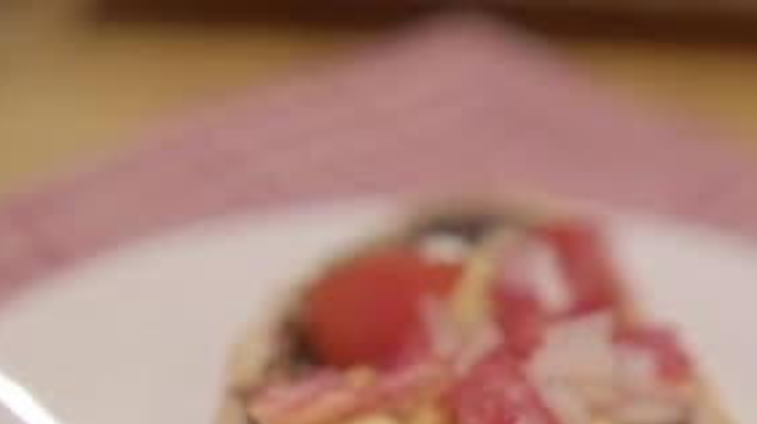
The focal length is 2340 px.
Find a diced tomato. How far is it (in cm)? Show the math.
Position in the image: (342, 395)
Edge pixels: (248, 411), (449, 377)
Apparent size = √((449 − 248)² + (411 − 377)²) = 204 px
Real size ≈ 3.4 cm
Distance from the camera = focal length × real size / apparent size = 2340 × 3.4 / 204 = 39.0 cm
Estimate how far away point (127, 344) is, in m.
0.451
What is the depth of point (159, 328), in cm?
45.8
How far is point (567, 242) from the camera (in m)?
0.433
